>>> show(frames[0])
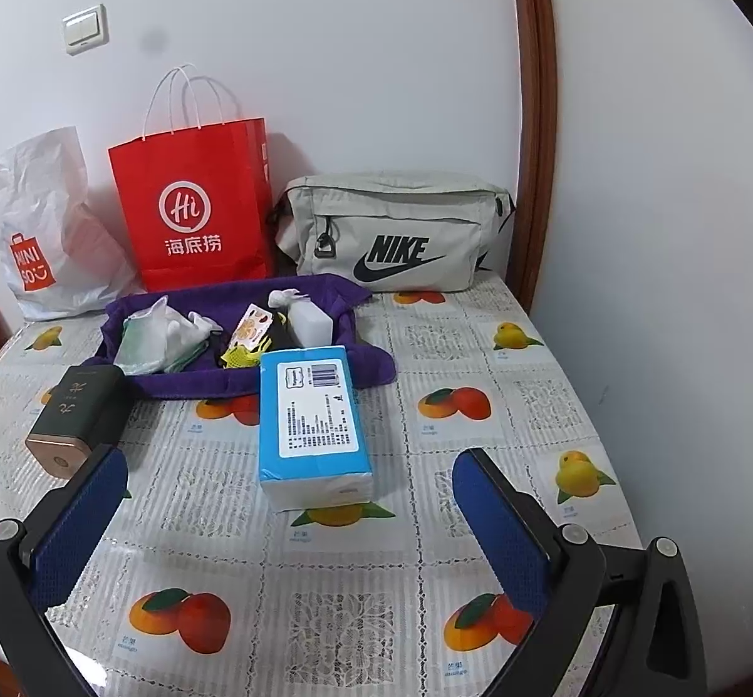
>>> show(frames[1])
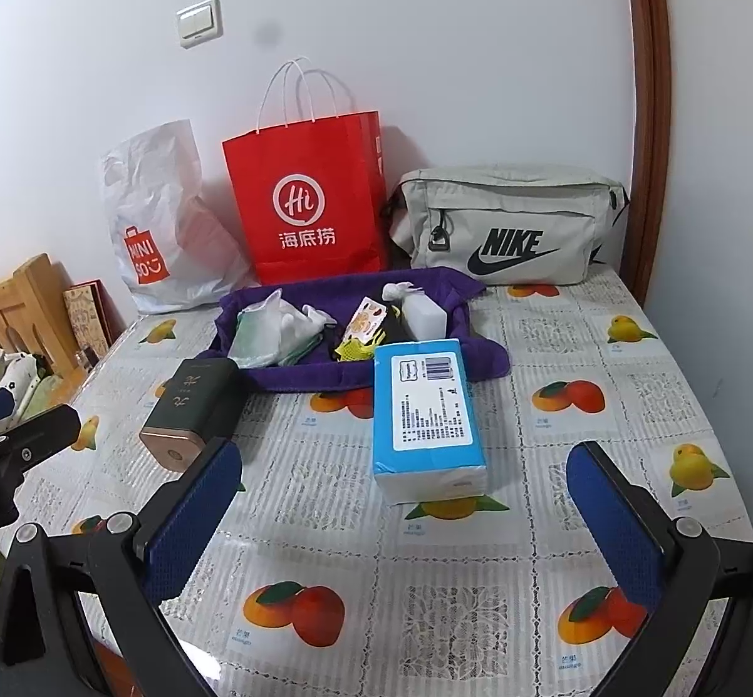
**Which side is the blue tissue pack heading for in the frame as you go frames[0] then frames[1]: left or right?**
right

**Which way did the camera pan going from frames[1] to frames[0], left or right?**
right

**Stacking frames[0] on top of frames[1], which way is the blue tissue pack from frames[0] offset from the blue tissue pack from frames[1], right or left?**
left

